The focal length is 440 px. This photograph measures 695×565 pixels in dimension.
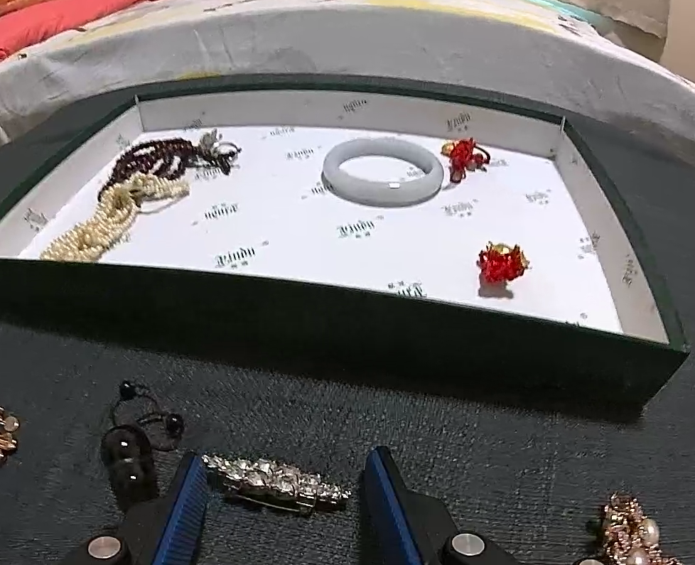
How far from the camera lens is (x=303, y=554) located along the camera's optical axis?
0.341 ft

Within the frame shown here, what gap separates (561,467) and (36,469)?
0.18 metres

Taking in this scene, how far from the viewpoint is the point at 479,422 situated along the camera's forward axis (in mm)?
137

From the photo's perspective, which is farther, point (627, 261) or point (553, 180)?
point (553, 180)

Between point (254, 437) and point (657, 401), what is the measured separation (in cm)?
16.3

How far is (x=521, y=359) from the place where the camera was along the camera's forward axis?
0.14 metres

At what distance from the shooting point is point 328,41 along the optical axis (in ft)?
1.54

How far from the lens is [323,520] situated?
0.367 feet

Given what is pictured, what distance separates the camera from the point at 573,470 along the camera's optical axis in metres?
0.12

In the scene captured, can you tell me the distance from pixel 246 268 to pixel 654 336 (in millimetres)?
176

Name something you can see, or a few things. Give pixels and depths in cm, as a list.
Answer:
- green tray [317, 320]: 14.0 cm

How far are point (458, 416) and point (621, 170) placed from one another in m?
0.31

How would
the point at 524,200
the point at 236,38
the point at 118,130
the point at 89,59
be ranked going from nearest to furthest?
1. the point at 524,200
2. the point at 118,130
3. the point at 236,38
4. the point at 89,59

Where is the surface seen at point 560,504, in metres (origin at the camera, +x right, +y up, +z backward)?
(0.071, -0.067, -0.115)

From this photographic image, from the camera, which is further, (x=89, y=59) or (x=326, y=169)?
(x=89, y=59)

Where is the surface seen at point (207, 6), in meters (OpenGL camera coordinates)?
(-0.238, 0.541, -0.681)

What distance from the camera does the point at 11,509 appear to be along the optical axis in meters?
0.10

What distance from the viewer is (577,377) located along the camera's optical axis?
0.14 m
